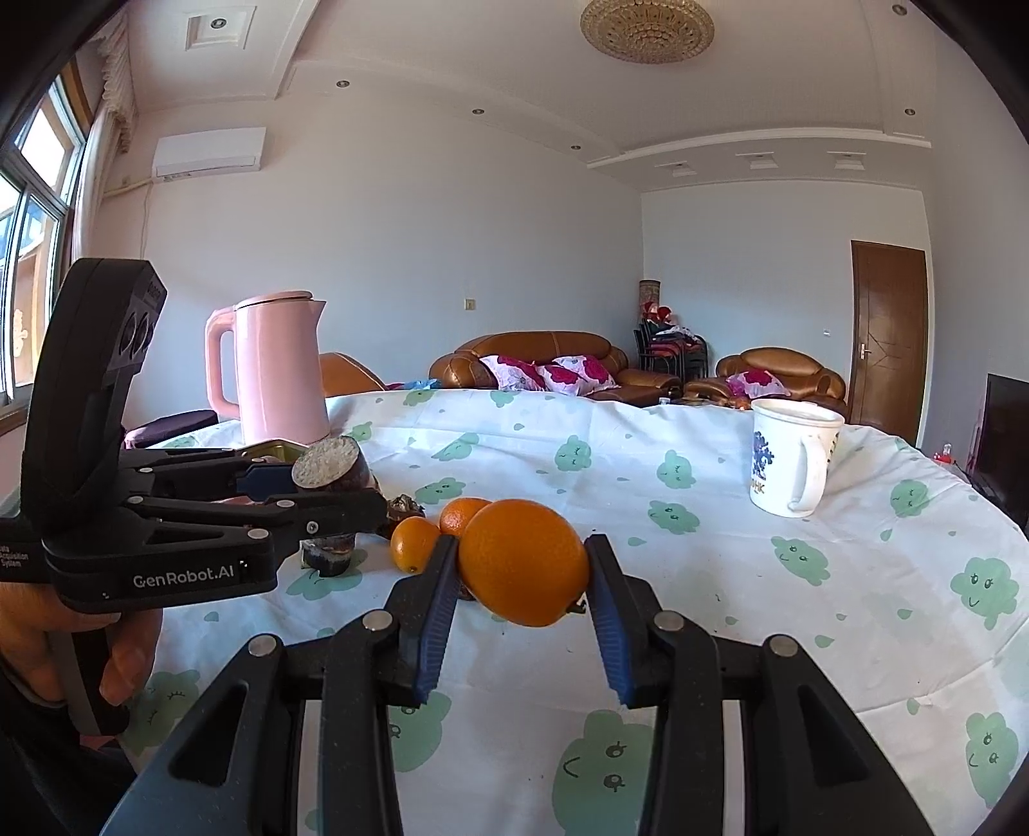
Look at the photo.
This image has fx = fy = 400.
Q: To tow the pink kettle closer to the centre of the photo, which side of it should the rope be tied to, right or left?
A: right
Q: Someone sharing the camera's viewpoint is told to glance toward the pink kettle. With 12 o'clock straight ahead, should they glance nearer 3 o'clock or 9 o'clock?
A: 9 o'clock
